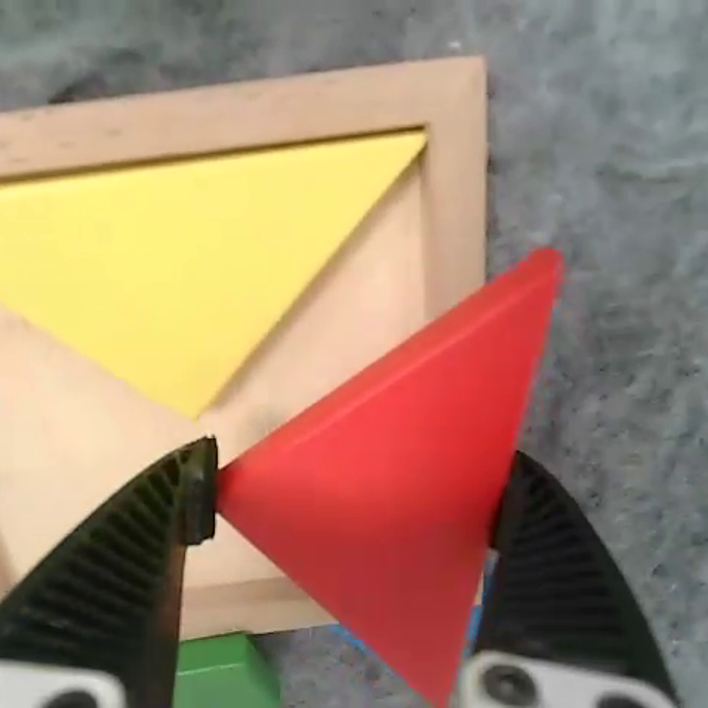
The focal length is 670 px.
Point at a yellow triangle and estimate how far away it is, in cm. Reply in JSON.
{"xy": [160, 267], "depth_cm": 12.9}
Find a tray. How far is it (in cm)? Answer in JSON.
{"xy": [116, 125], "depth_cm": 11.8}
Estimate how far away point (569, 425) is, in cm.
16.5
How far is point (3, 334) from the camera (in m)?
0.140
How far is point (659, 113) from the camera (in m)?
0.134
